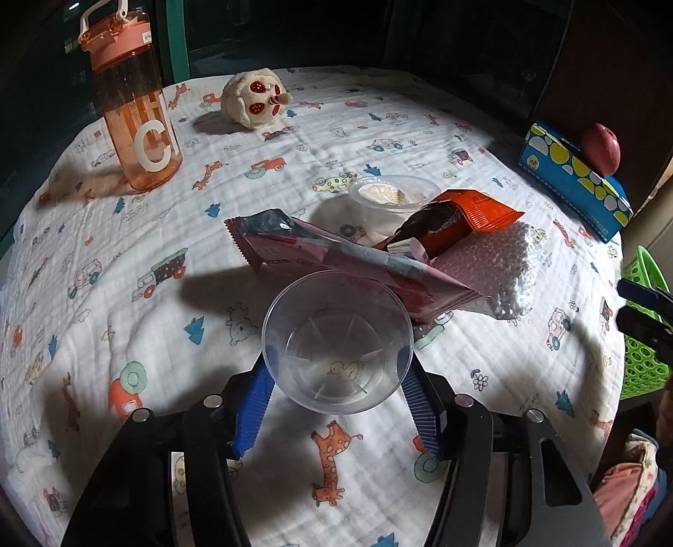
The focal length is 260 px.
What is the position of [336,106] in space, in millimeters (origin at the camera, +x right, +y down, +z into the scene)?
(1, -296, 353)

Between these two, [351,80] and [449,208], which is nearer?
[449,208]

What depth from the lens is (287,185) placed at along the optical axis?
0.229 meters

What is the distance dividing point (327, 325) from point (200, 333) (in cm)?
8.5

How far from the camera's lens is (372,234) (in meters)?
0.204

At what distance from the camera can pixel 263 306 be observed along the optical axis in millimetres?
164

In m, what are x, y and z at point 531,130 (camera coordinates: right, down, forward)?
(0.299, -0.238, 0.254)

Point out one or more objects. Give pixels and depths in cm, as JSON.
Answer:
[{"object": "foam", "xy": [509, 269], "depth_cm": 10.1}, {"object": "wrappers", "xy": [336, 256], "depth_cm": 11.1}, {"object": "cup", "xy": [336, 341], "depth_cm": 13.4}]

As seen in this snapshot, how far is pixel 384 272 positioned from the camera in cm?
10.7

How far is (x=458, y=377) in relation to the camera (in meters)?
0.147

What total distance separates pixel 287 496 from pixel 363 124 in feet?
1.346

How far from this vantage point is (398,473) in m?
0.115

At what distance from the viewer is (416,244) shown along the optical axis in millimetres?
120

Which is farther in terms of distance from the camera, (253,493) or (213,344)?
(213,344)

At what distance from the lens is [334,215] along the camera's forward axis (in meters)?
0.211

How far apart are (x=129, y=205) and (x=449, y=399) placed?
1.056 feet

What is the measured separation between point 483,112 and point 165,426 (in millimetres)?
771

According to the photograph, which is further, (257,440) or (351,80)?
(351,80)
